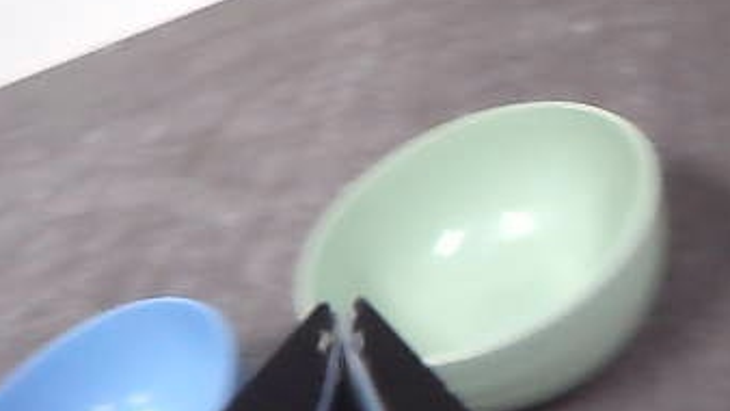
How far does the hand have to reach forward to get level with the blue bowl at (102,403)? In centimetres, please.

approx. 23.7 cm

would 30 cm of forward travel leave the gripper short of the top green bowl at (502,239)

no

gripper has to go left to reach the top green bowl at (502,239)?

no

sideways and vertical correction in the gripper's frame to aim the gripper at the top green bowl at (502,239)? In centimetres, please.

right: 6.7 cm; down: 11.3 cm

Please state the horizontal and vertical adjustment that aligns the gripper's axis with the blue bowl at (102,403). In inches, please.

left: 4.1 in; down: 7.4 in

